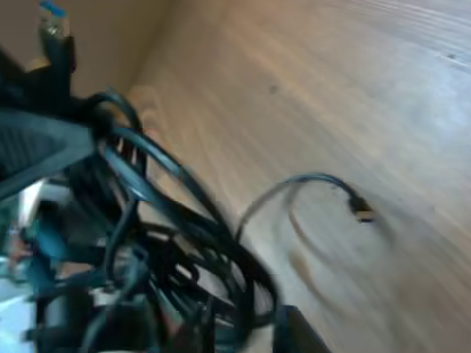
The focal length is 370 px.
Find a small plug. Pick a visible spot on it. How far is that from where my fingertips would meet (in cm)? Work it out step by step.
Where the fingertips would meet: at (247, 322), depth ~ 9.5 cm
Small plug: at (362, 210), depth ~ 31.9 cm
Ahead = object depth - fingertip depth = 31.9 - 9.5 = 22.4 cm
Right of the fingertips ~ 9.8 cm
Down from the fingertips ~ -1.4 cm
Straight-line distance = sqrt(ahead**2 + right**2 + down**2) = sqrt(22.4**2 + 9.8**2 + (-1.4)**2) = 24.5 cm
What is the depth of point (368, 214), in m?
0.314
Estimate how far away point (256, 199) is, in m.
0.433
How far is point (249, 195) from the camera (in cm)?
44.4
